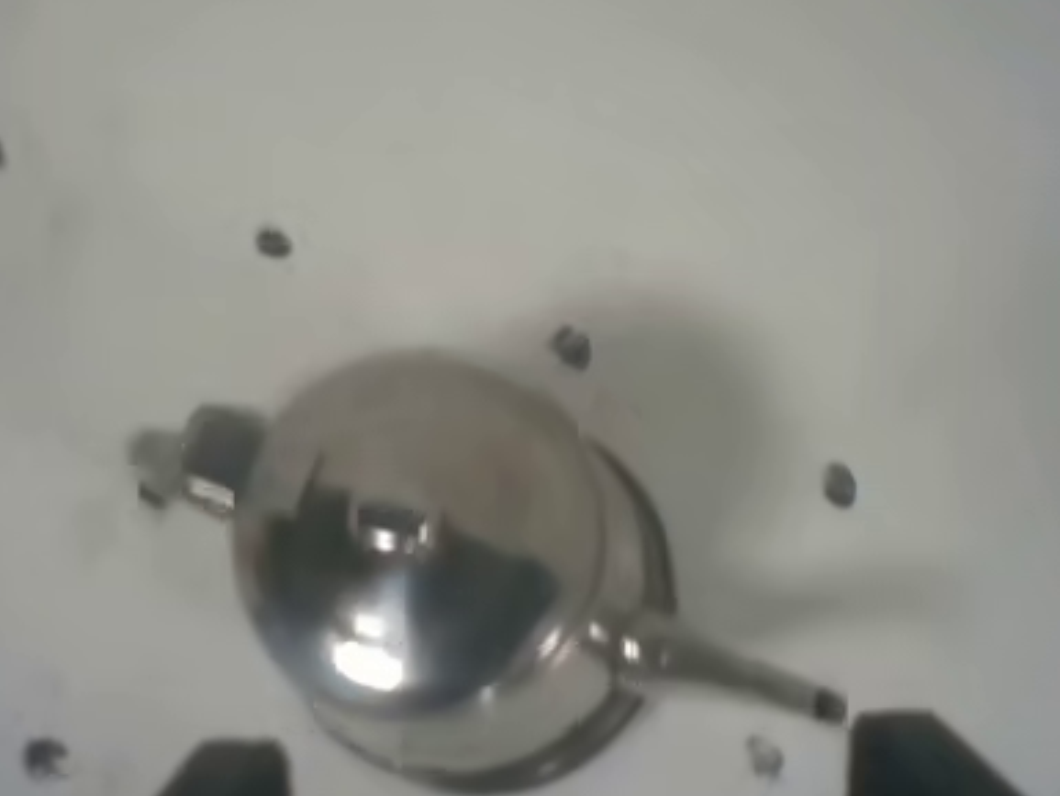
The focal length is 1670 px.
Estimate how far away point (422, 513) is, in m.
0.311
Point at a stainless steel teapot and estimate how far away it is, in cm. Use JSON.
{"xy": [450, 568], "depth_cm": 30.9}
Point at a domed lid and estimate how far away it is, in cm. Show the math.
Location: (419, 502)
Endpoints: (235, 534), (601, 534)
Size in the image = 601 - 235 = 366 px
Actual size: about 7.0 cm
Depth = focal length * actual size / size in the image = 1670 * 7.0 / 366 = 31.9 cm
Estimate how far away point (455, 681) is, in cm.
30.4
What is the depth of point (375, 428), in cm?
31.9
